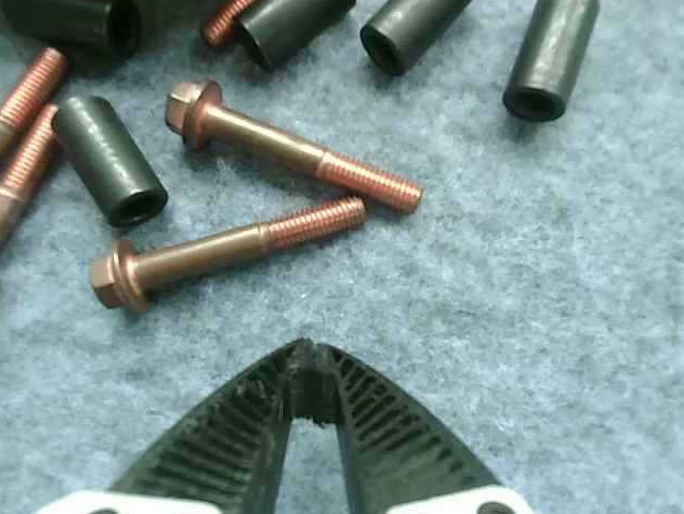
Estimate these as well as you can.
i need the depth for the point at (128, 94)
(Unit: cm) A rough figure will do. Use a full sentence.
The distance from the camera to the point at (128, 94) is 15 centimeters.
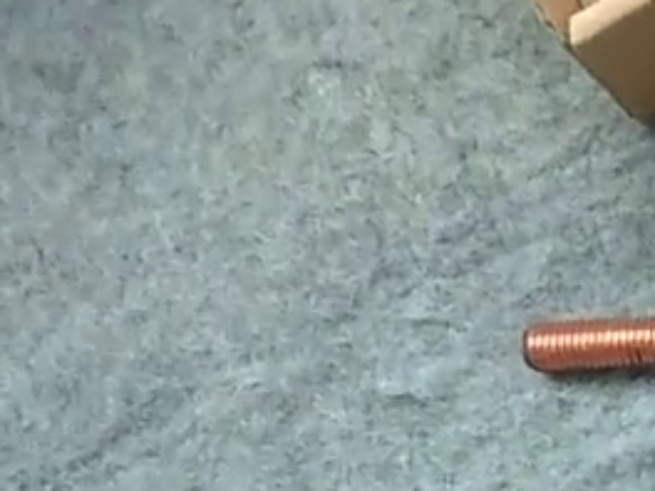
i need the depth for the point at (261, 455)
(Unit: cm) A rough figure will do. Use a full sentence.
The distance from the camera to the point at (261, 455) is 24 centimeters.
